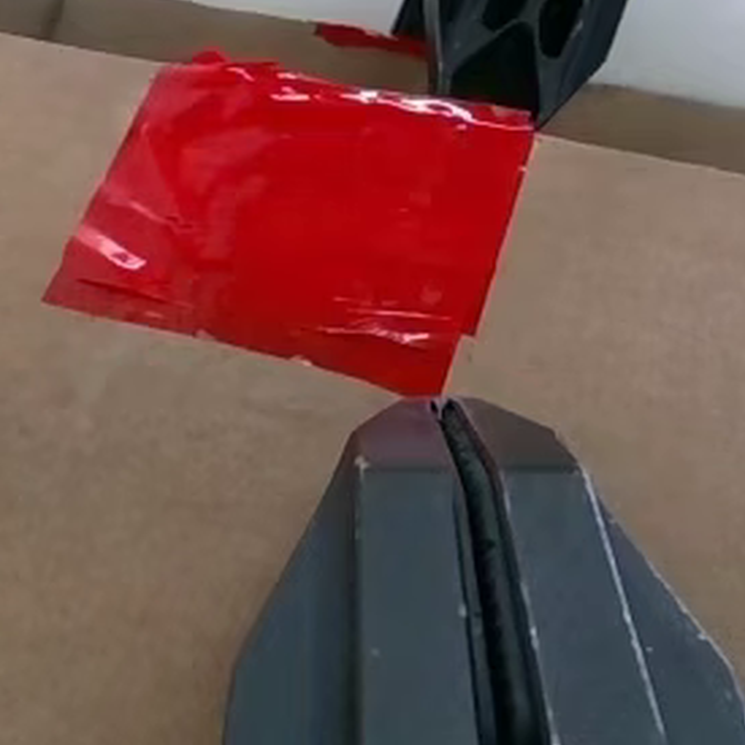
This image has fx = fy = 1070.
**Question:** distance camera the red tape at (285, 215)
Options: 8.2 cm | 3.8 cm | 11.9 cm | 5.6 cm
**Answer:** 11.9 cm

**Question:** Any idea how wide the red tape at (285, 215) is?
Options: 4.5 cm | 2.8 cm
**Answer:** 4.5 cm

